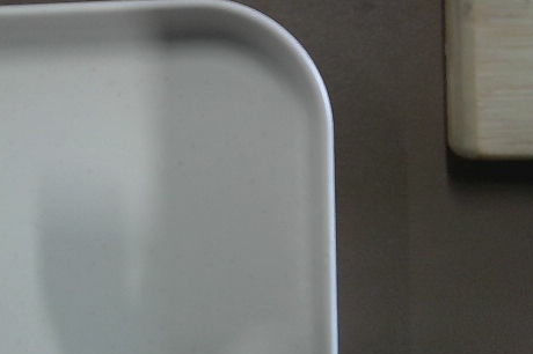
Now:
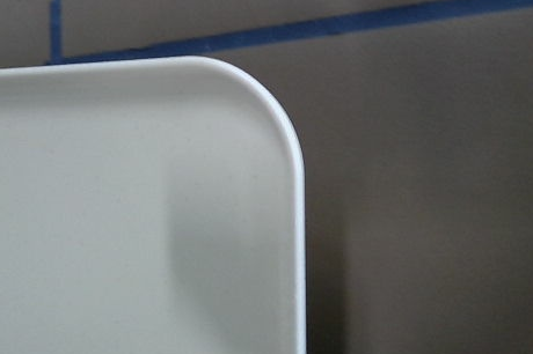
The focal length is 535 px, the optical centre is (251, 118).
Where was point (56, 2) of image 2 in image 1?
out of view
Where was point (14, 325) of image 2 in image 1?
out of view
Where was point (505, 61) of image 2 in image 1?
out of view
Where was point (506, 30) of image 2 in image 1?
out of view
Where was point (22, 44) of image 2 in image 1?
out of view
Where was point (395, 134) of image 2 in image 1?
out of view
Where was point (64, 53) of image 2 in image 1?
out of view
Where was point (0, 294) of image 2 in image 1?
out of view
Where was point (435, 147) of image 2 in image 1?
out of view
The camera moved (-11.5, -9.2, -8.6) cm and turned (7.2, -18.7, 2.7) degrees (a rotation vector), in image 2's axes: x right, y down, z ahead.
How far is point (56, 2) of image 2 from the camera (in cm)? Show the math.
Same point in image 1: out of view, so can't triangulate
Depth ≈ 36.8 cm
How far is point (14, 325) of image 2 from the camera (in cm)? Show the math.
Same point in image 1: out of view, so can't triangulate
Depth ≈ 22.1 cm
